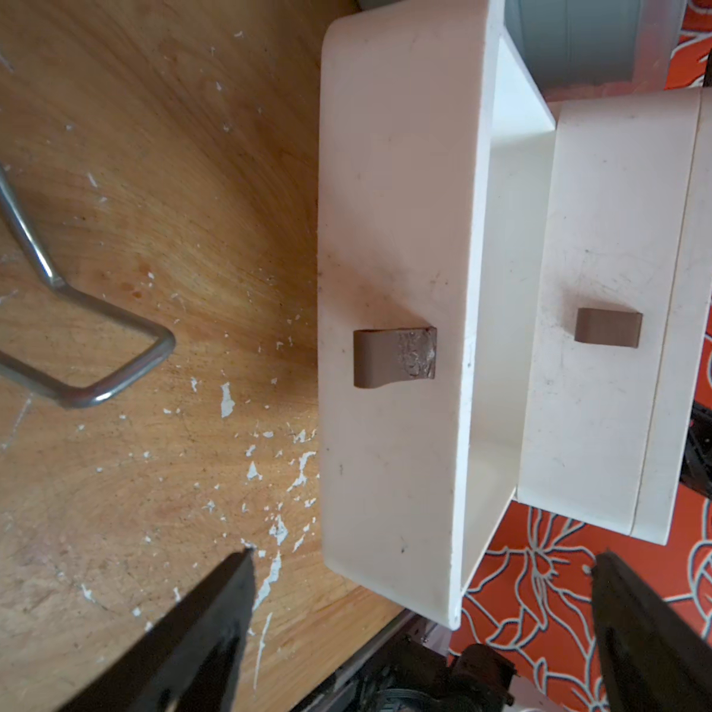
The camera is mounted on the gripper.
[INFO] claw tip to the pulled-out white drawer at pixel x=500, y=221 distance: 23 centimeters.
